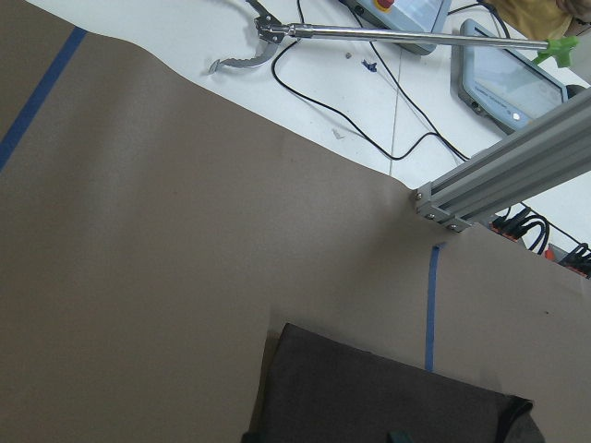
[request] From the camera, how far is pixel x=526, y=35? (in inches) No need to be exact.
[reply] 43 in
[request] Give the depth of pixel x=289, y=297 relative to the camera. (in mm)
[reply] 371 mm
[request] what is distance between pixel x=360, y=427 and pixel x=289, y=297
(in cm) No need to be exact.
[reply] 12 cm
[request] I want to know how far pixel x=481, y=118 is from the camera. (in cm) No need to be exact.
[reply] 81 cm
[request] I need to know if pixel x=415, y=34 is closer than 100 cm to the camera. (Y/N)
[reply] Y
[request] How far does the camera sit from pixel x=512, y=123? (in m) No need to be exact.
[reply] 0.81 m
